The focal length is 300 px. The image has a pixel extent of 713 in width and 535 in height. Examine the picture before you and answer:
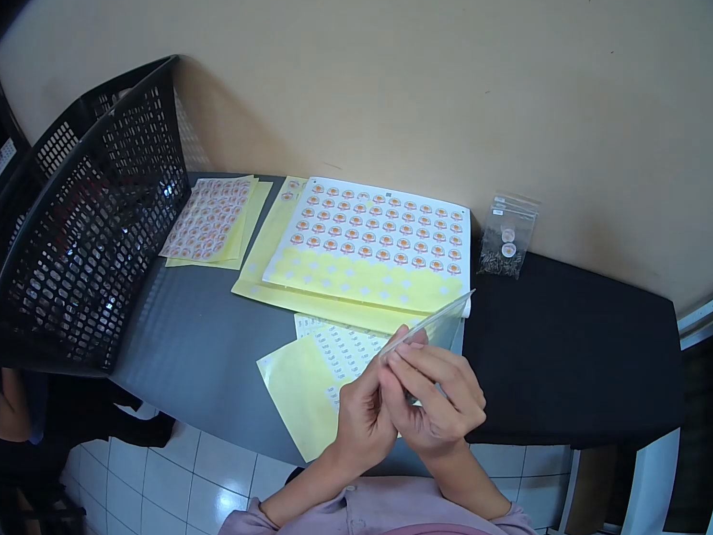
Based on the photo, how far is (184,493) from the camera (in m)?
0.923

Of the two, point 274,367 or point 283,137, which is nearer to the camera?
point 274,367

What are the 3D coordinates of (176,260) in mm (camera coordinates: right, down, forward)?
(-351, -19, 498)

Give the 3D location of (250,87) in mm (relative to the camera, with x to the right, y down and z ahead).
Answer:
(-188, -311, 418)

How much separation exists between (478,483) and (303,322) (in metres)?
0.327

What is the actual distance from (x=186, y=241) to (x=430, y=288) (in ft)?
1.536

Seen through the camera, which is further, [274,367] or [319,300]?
[319,300]

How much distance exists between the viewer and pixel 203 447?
1.073 m

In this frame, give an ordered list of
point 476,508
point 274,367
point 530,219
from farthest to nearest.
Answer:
1. point 530,219
2. point 274,367
3. point 476,508

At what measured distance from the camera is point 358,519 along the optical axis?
7.94 inches

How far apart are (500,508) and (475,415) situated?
0.197 m

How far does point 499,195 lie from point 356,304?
333mm

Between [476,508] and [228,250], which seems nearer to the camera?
[476,508]

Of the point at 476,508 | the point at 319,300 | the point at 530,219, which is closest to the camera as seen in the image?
the point at 476,508

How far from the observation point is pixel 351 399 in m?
0.217

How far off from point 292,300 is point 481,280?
370mm

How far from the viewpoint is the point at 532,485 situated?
3.073ft

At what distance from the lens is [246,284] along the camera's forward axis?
46.5cm

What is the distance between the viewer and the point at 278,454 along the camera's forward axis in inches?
13.45

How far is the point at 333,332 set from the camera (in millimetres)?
432

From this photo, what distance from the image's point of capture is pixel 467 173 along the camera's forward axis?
20.92 inches

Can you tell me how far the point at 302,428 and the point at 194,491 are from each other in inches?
48.31

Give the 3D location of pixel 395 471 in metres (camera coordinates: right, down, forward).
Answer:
(0.046, 0.266, 0.317)
